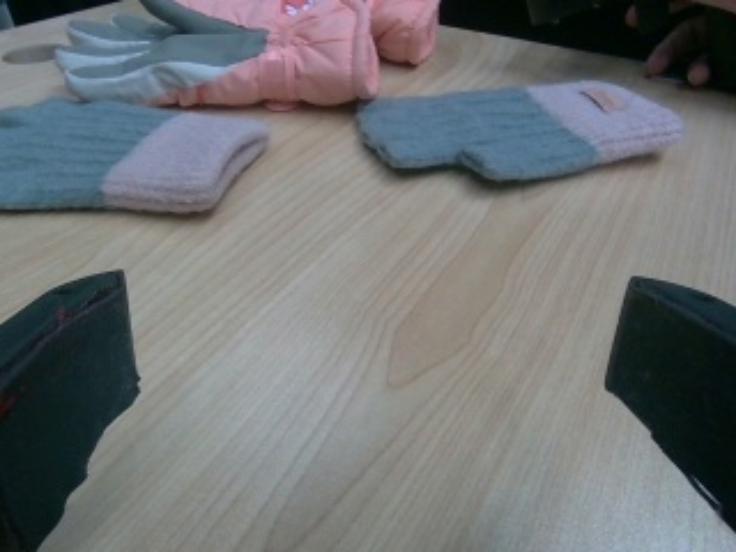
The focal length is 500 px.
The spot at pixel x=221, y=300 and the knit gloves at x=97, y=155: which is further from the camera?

the knit gloves at x=97, y=155

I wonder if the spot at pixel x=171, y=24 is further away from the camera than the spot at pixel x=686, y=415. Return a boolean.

true

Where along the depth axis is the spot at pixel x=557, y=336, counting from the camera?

17.5 cm

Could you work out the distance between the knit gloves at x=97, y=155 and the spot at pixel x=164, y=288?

9.6 cm

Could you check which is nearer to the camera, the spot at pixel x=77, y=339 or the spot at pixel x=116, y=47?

the spot at pixel x=77, y=339

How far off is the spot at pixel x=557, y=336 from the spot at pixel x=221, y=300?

11.8 cm

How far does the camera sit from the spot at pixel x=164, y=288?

18.1 cm

